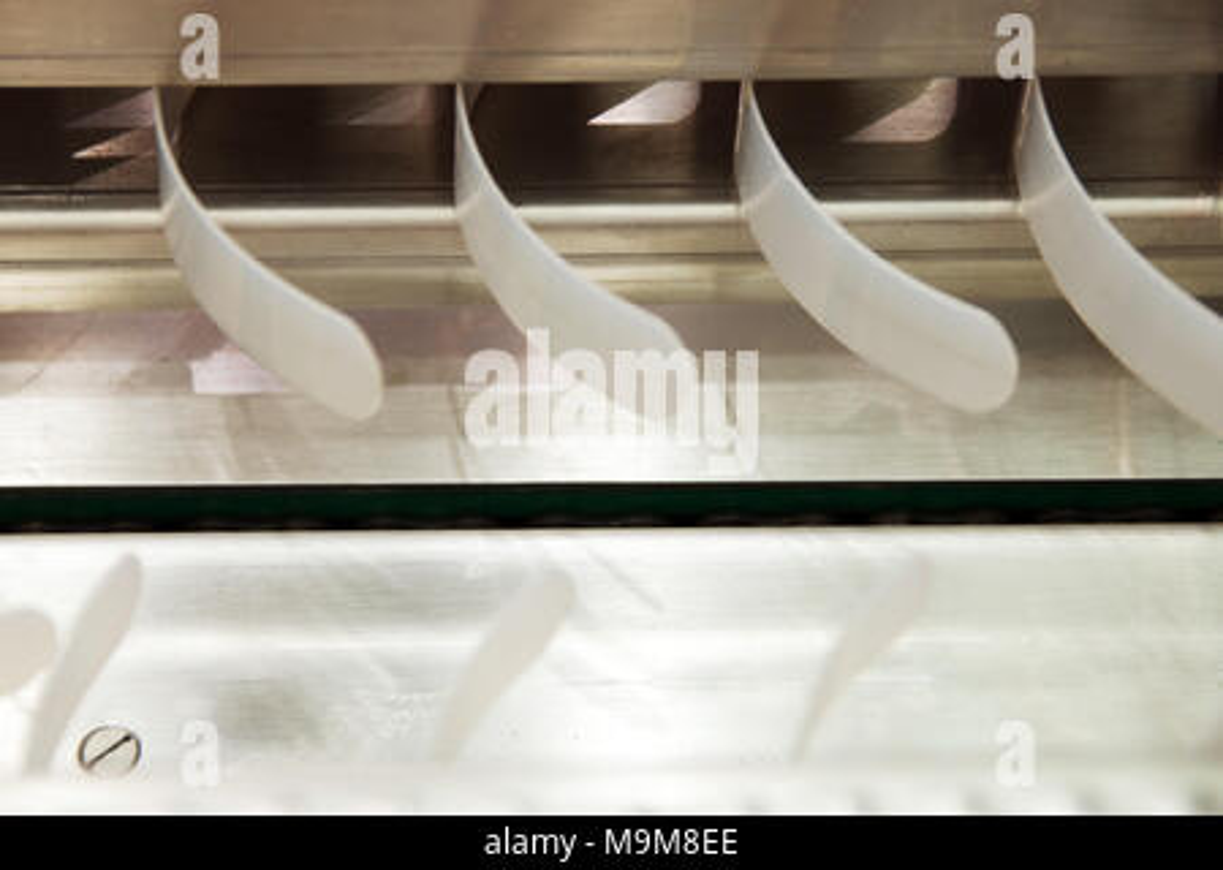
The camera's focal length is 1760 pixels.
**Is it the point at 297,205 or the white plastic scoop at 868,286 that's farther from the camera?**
The point at 297,205 is further.

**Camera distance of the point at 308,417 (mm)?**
Around 555 mm.

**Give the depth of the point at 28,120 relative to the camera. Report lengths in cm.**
Maybe 55 cm.

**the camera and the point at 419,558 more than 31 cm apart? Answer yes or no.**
yes

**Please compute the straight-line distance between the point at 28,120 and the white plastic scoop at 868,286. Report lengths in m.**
About 0.28 m.

